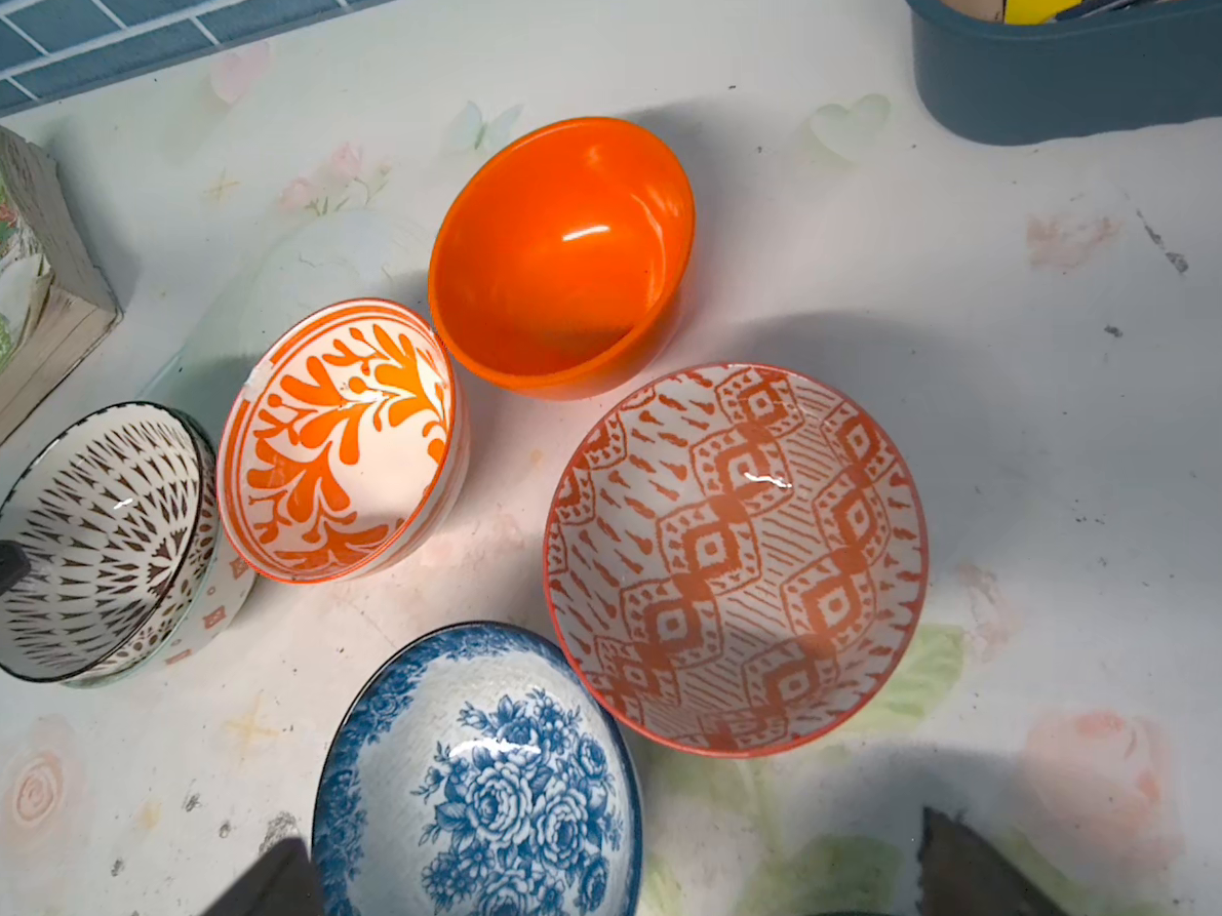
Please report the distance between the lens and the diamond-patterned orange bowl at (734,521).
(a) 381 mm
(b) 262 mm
(b)
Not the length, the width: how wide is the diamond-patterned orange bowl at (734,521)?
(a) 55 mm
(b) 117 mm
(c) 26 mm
(b)
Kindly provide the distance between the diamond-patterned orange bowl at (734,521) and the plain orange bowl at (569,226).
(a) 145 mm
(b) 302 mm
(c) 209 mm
(a)
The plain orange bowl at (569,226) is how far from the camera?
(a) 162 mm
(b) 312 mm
(b)
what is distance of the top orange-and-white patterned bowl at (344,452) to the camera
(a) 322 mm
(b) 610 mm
(a)
